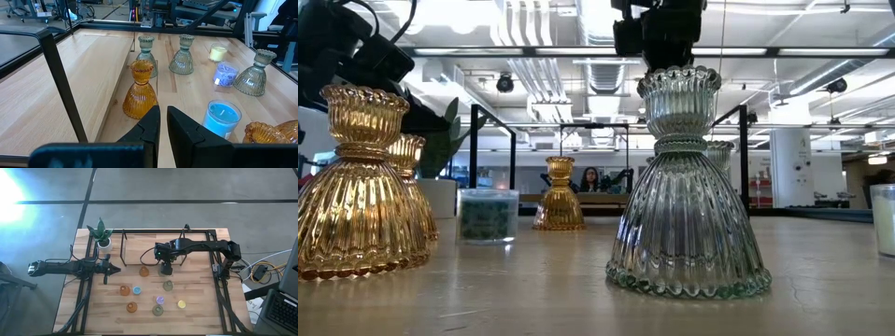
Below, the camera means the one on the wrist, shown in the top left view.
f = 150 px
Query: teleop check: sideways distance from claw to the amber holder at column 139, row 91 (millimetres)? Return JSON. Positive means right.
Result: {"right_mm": -29}
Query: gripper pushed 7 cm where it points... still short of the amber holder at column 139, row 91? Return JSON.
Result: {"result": true}
